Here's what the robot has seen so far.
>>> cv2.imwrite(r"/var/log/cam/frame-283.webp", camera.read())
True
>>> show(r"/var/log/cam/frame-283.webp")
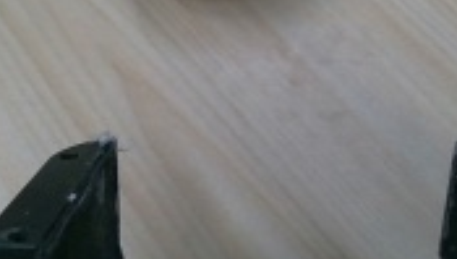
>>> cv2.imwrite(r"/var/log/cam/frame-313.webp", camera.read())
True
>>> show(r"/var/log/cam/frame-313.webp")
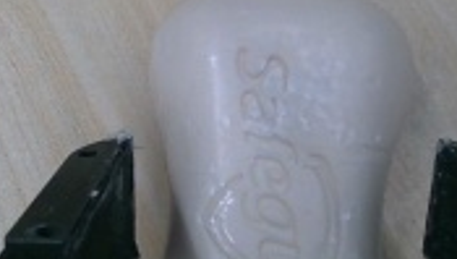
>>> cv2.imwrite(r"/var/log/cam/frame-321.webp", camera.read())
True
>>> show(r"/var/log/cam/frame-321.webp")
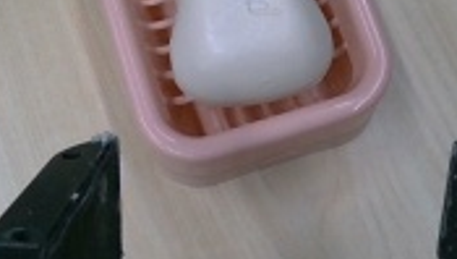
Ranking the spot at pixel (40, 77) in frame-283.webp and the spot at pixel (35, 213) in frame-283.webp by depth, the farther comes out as the spot at pixel (40, 77) in frame-283.webp.
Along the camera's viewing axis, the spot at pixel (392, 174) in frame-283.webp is 141 mm out.
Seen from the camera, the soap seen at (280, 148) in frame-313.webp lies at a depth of 97 mm.
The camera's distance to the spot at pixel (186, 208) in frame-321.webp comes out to 200 mm.
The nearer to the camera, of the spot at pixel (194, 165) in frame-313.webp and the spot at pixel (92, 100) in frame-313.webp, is the spot at pixel (194, 165) in frame-313.webp.
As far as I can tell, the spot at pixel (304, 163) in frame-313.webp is 97 mm from the camera.
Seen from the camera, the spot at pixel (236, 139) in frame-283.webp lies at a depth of 144 mm.
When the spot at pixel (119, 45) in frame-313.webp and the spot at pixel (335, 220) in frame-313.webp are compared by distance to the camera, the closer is the spot at pixel (335, 220) in frame-313.webp.
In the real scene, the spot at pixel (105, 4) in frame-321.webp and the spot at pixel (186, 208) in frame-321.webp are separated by 75 mm, point to point.
